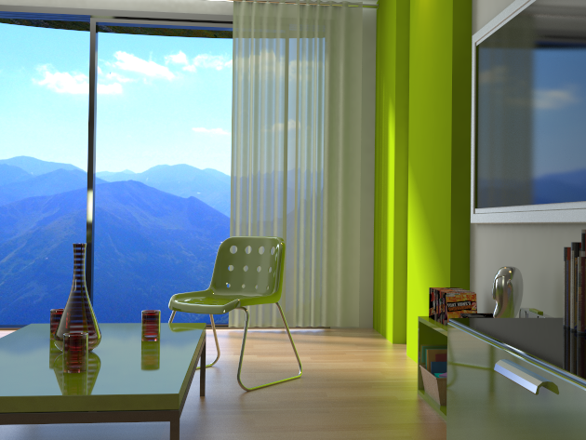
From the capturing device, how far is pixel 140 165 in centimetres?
1266

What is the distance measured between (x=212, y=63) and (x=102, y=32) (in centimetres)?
168

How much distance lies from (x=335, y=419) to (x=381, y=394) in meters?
0.56

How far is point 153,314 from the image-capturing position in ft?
11.1

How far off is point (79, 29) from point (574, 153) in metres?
10.9

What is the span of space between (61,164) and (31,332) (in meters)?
9.18

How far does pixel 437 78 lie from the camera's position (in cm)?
447

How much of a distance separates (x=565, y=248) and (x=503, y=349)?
426 millimetres

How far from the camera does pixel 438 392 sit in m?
3.66

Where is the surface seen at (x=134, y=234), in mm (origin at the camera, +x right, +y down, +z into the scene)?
(-2377, 222, 12644)

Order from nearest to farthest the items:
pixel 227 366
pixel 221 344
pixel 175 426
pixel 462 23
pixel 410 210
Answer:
pixel 175 426 < pixel 462 23 < pixel 227 366 < pixel 410 210 < pixel 221 344

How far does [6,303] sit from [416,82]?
889 cm

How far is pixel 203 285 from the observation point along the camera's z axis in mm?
12725

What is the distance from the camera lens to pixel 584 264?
1.84 m

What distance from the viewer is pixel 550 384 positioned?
141cm

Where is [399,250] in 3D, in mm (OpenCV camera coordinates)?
(747, 215, 5749)

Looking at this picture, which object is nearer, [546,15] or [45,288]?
[546,15]

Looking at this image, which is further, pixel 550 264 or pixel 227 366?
pixel 227 366

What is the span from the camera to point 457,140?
416cm

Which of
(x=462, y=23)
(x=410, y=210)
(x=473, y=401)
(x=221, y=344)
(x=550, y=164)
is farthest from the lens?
(x=221, y=344)

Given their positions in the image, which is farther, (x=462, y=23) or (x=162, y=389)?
(x=462, y=23)

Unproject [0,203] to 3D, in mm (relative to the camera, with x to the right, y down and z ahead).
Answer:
(-4175, -243, 12168)

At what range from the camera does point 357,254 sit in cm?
648
